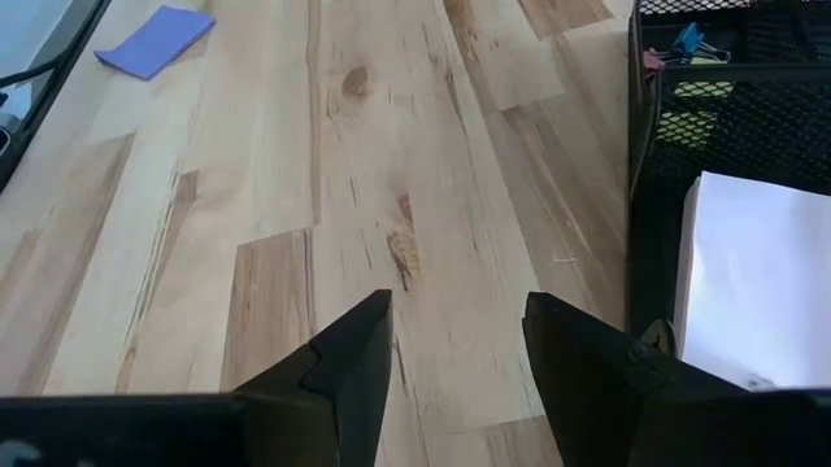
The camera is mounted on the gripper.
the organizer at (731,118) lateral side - Right.
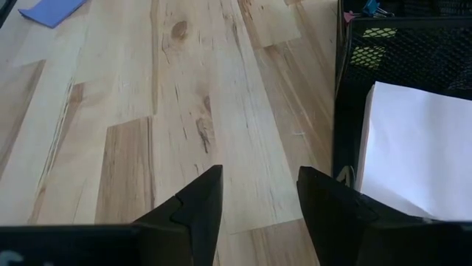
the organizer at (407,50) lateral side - Right.
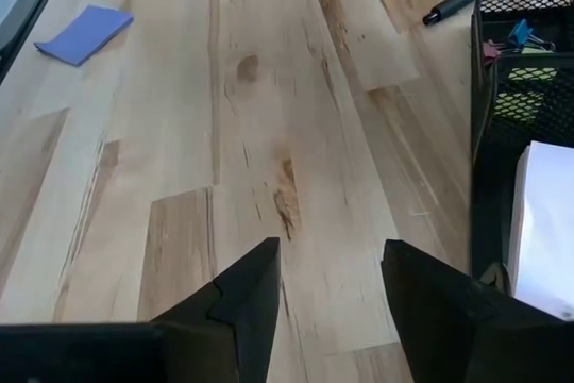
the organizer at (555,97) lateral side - Right.
